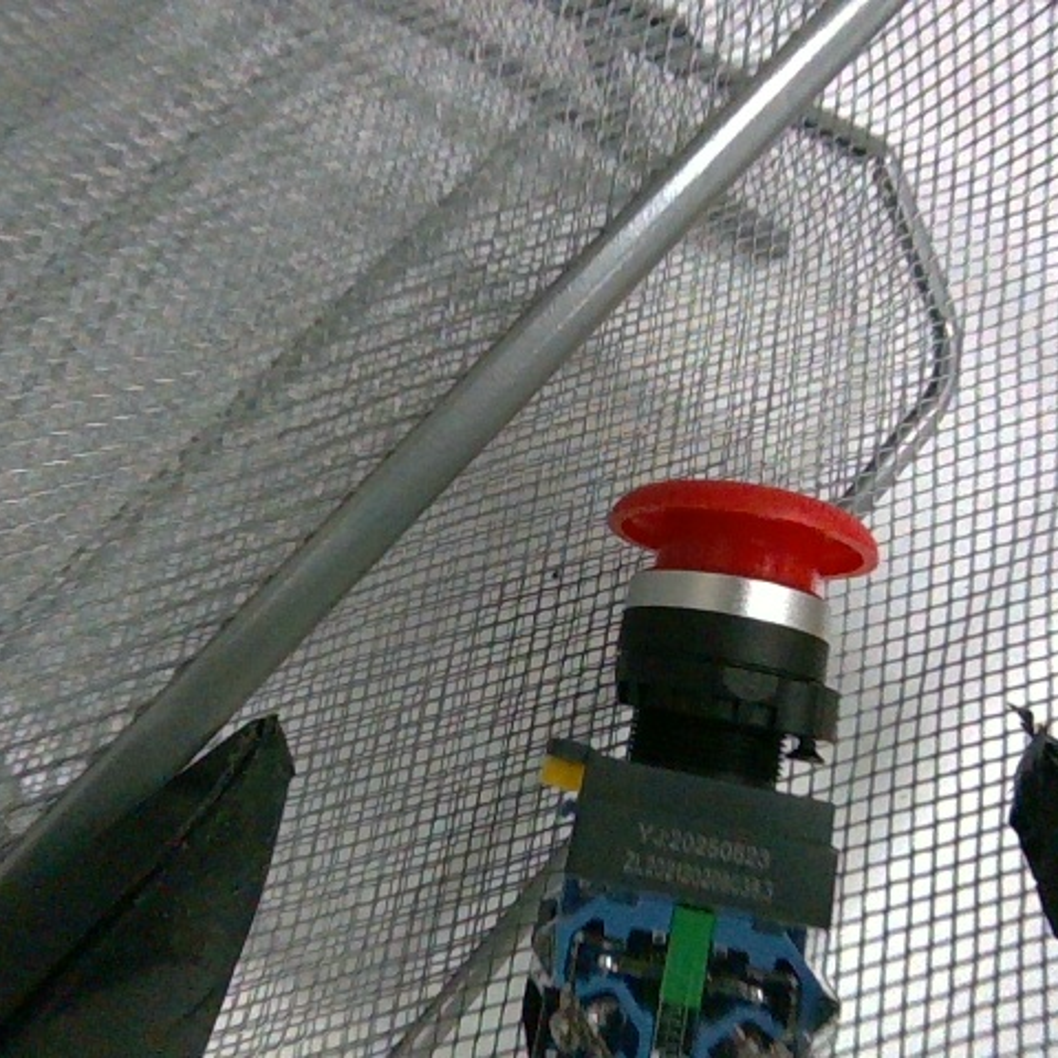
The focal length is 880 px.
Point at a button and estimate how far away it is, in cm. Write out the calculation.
Position in the image: (743, 532)
Endpoints: (612, 511), (875, 552)
Apparent size = sqrt((875 - 612)**2 + (552 - 511)**2) = 266 px
Actual size ~ 3.4 cm
Distance from the camera = focal length * actual size / apparent size = 880 * 3.4 / 266 = 11.2 cm
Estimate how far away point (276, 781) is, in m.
0.095
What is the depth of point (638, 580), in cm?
11.5
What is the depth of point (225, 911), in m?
0.088
